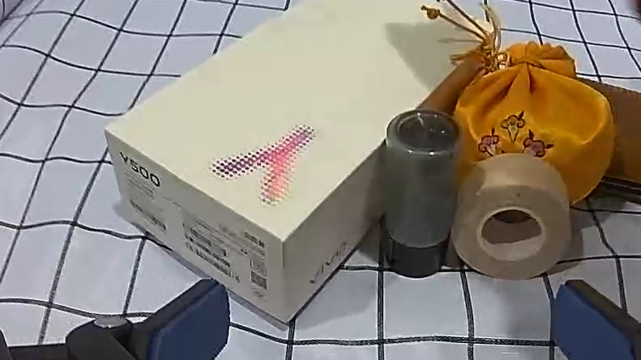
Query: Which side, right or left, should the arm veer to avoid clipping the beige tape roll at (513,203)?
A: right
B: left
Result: B
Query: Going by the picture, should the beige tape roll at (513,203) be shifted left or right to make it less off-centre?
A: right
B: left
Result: B
